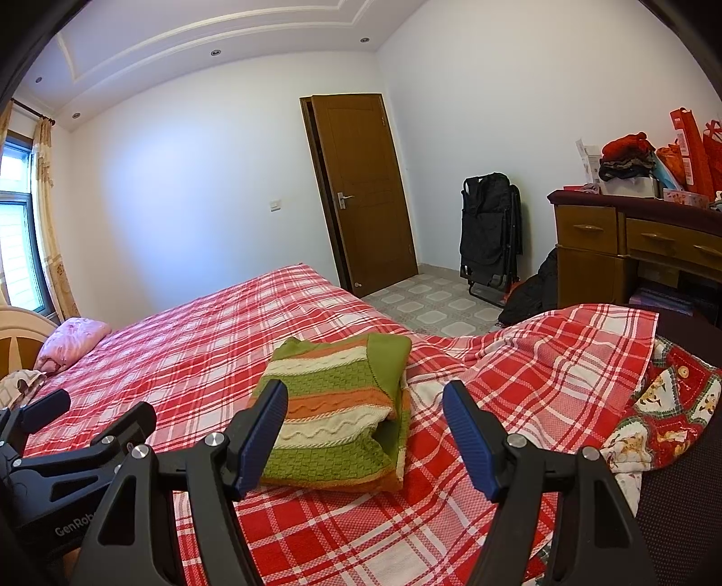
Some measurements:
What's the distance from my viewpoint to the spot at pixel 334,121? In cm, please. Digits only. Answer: 217.3
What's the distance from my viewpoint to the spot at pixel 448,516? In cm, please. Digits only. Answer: 19.2
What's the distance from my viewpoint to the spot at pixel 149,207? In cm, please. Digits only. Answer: 175.4
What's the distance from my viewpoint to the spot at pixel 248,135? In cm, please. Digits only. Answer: 199.3
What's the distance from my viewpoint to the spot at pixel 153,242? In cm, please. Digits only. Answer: 185.2
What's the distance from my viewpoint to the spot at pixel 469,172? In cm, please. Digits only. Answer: 189.8
